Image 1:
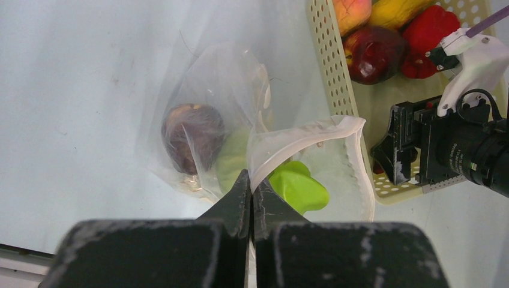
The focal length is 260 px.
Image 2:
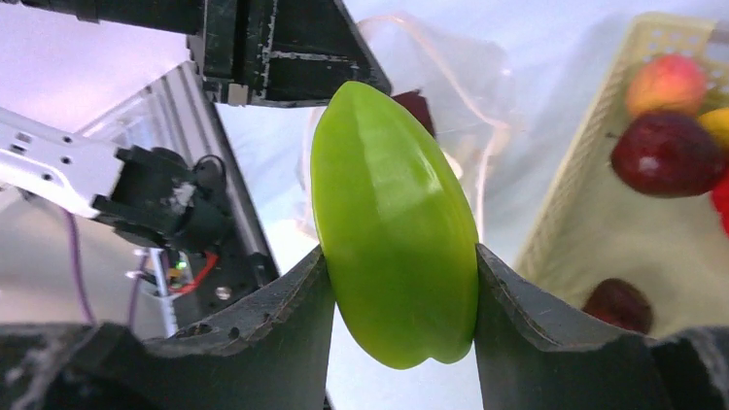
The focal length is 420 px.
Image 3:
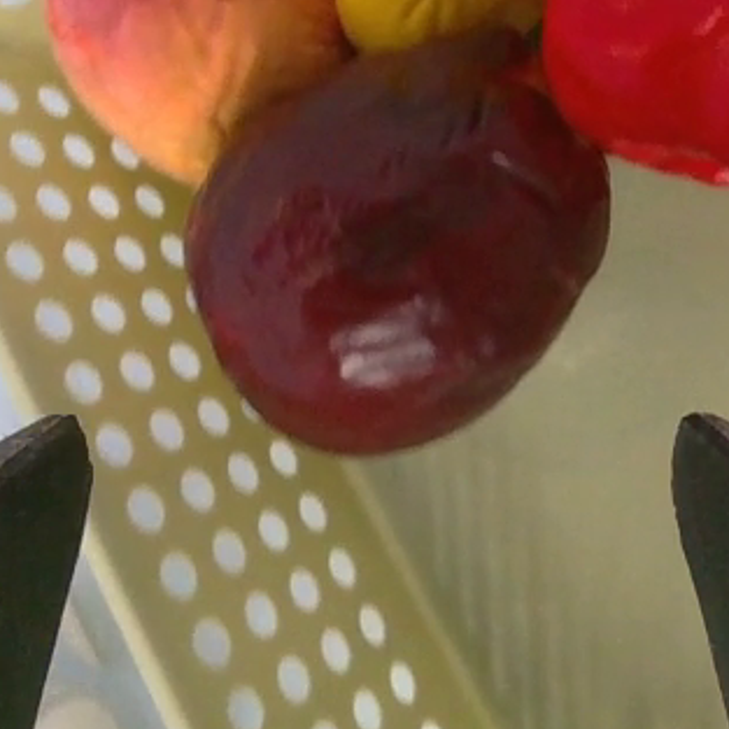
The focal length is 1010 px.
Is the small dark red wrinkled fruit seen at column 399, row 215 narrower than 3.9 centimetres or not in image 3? Nope.
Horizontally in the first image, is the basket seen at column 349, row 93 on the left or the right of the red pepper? Left.
